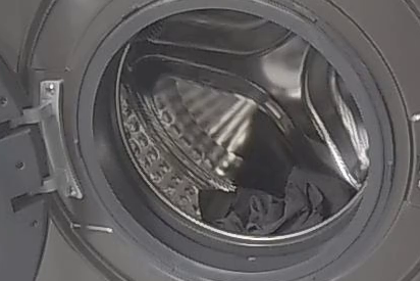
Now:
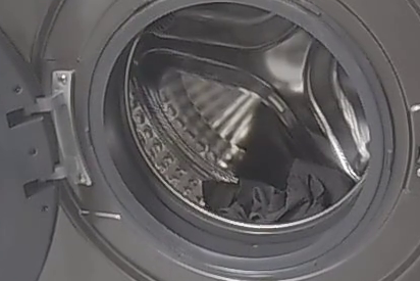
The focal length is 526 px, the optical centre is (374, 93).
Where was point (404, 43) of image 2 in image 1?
[404, 50]
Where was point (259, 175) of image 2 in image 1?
[257, 183]
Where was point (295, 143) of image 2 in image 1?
[293, 150]
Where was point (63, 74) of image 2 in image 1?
[51, 83]
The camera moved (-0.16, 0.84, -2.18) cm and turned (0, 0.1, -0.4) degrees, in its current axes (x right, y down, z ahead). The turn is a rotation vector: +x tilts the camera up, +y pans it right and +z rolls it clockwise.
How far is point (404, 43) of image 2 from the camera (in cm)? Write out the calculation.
Match in image 1: (404, 50)
Lens distortion: small
Corrected for the turn = (404, 50) rotated by (0, -0.1, 0.4) degrees = (403, 50)
Parallax in y = 50 - 43 = 7 px, too small to triangulate
Depth ≈ 48.4 cm
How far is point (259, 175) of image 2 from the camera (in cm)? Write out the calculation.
Match in image 1: (257, 183)
Lens distortion: small
Corrected for the turn = (257, 183) rotated by (0, -0.1, 0.4) degrees = (255, 182)
Parallax in y = 182 - 175 = 7 px, too small to triangulate
Depth ≈ 85.3 cm
